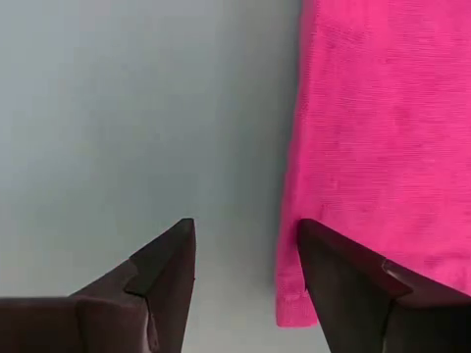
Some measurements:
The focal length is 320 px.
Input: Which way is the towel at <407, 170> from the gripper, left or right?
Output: right
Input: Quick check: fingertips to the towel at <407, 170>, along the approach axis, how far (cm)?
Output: about 1.1 cm
